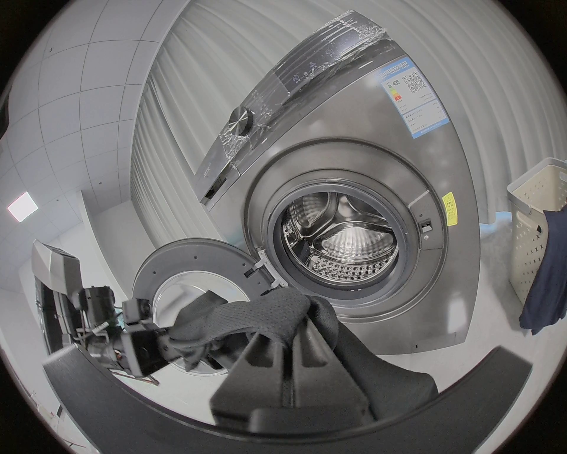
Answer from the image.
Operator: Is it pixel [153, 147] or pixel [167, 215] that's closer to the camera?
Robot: Looks like pixel [153, 147].
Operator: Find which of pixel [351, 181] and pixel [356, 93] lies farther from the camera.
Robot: Pixel [351, 181] is more distant.
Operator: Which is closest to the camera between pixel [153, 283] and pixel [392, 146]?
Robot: Pixel [392, 146], by the look of it.
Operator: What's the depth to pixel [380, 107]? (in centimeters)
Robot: Somewhere near 16.0 centimeters.
